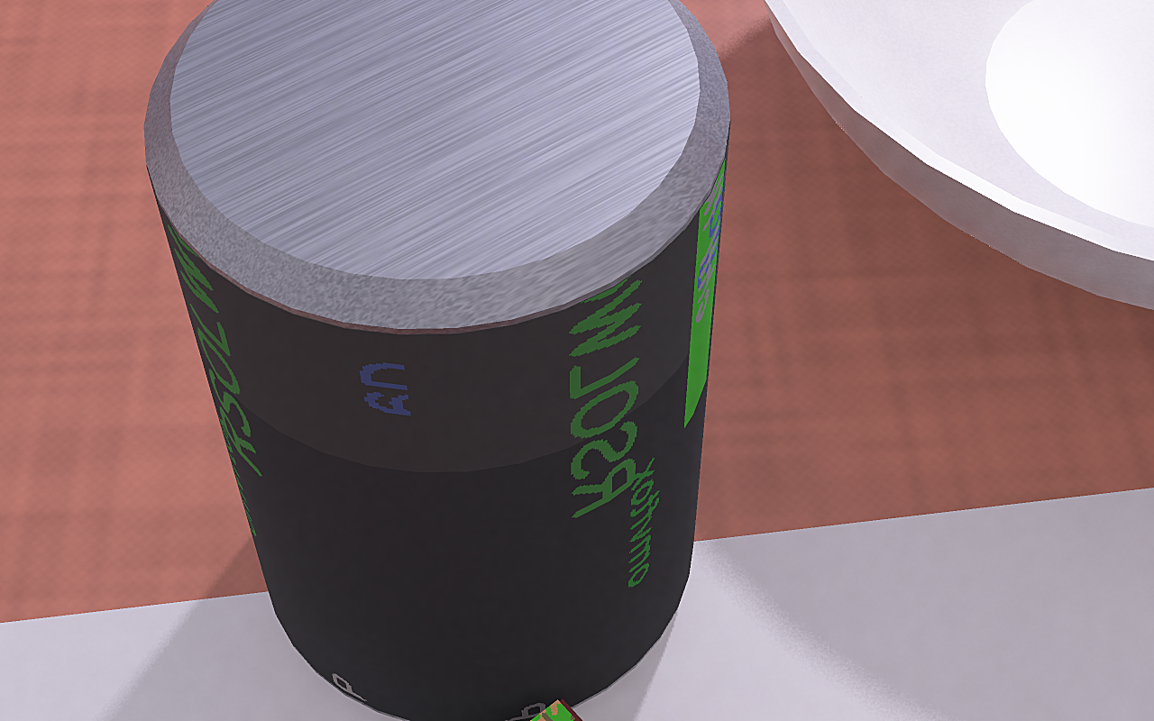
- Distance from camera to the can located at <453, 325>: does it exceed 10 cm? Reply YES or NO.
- YES
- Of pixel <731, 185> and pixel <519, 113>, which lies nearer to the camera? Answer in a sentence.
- Pixel <731, 185> and pixel <519, 113> differ in depth, and the closer of them is pixel <519, 113>.
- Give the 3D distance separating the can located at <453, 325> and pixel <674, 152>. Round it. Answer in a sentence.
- The segment joining the can located at <453, 325> and pixel <674, 152> has a length of 4 cm.
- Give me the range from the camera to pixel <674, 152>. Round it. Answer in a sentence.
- Pixel <674, 152> appears at a camera distance of 21 cm.
